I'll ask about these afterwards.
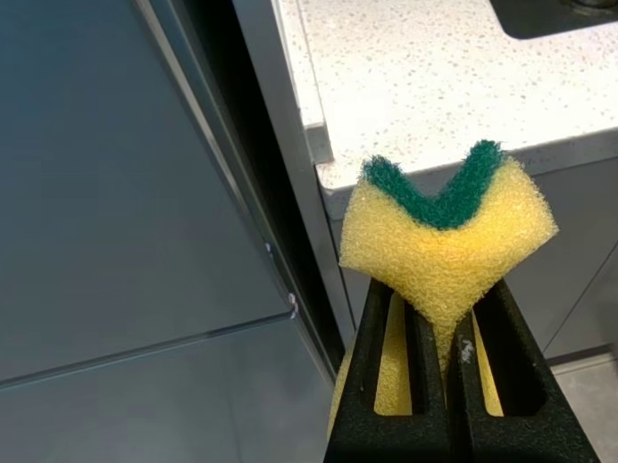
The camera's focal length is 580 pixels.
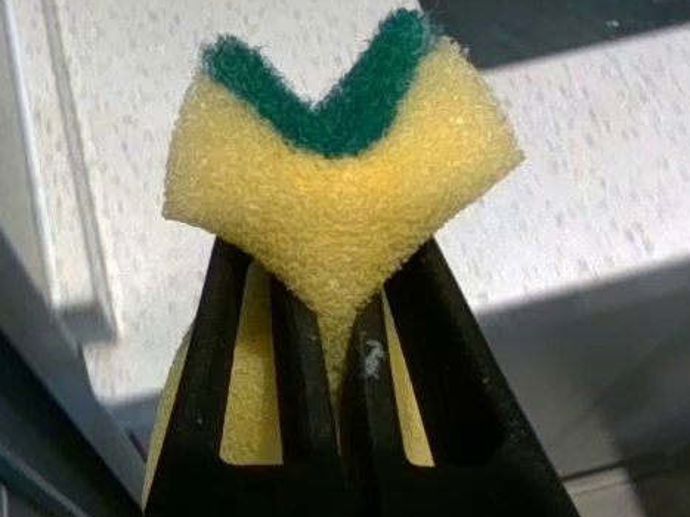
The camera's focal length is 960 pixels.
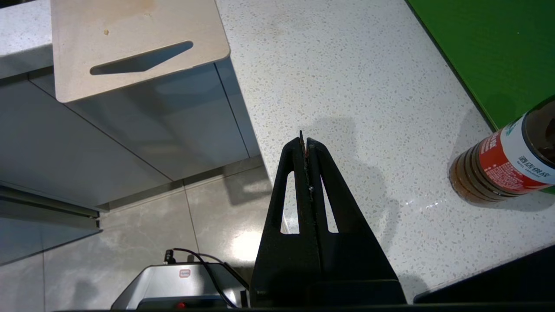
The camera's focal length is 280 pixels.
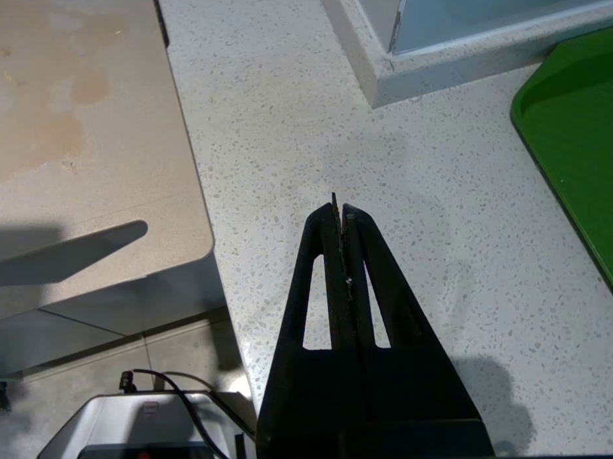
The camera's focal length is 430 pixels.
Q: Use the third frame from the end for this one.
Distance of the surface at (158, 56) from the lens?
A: 404 millimetres
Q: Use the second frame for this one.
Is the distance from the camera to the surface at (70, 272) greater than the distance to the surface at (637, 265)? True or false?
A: False
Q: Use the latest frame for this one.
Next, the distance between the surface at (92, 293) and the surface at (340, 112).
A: 259 millimetres
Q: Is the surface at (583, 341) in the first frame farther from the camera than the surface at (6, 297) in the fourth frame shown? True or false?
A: True
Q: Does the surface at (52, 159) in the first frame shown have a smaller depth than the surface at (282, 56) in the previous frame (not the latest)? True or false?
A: True
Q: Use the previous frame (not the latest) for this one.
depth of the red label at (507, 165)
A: 240 millimetres
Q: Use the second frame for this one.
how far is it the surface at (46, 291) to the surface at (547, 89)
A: 222 millimetres
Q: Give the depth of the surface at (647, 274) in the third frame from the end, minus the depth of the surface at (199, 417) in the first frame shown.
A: -281 millimetres
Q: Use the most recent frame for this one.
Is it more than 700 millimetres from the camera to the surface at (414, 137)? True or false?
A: False
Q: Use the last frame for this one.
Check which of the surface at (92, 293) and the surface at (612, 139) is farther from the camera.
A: The surface at (612, 139)
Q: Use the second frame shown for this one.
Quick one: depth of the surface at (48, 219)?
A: 326 millimetres
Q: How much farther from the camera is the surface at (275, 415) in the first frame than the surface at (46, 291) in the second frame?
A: 408 millimetres
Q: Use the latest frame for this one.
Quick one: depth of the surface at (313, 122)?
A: 384 millimetres
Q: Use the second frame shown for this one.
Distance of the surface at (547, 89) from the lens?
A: 407 millimetres
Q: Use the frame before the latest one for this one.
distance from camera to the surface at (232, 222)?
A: 1141 millimetres
